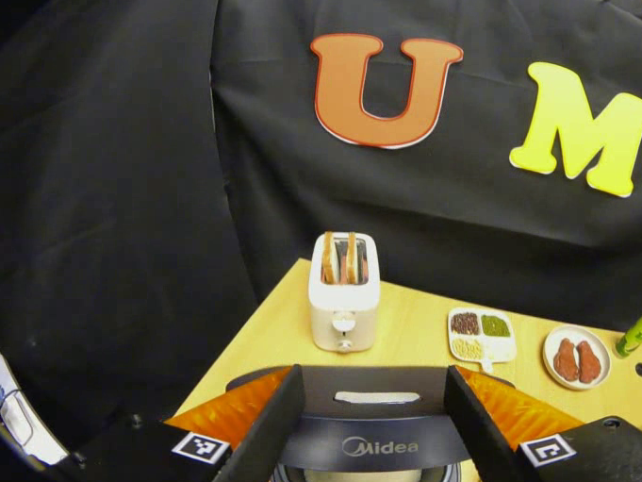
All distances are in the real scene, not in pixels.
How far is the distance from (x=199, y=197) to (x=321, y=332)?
1.589ft

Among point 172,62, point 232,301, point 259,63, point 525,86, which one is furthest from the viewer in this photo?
point 232,301

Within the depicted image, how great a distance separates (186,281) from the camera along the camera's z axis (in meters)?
0.761

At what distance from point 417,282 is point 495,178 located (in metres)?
0.350

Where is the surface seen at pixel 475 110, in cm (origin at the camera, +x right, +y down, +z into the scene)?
(29.4, -30.4, 49.3)

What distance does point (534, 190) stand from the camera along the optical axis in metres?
0.522

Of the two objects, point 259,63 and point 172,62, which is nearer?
point 172,62

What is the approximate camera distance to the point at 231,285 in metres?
0.901

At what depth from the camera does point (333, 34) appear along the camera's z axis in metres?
0.500

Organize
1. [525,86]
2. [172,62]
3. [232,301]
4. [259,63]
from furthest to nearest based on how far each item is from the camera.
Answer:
[232,301] → [259,63] → [172,62] → [525,86]

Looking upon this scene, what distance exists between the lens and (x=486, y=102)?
47.6 centimetres

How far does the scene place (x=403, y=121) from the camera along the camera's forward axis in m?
0.561

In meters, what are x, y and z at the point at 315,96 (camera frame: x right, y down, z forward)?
(-0.028, -0.356, 0.591)

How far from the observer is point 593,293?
555mm

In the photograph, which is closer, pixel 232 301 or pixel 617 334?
pixel 617 334

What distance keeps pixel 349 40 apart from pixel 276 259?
680 millimetres

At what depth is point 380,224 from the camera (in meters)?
0.683

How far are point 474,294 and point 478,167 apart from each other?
1.230 ft

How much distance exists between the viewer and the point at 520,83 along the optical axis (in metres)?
0.424

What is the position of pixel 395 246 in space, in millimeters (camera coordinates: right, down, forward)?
(176, 15, 697)

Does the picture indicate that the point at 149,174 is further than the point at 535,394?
Yes

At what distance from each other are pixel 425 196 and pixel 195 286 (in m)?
0.659

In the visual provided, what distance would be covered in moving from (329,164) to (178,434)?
64.5cm
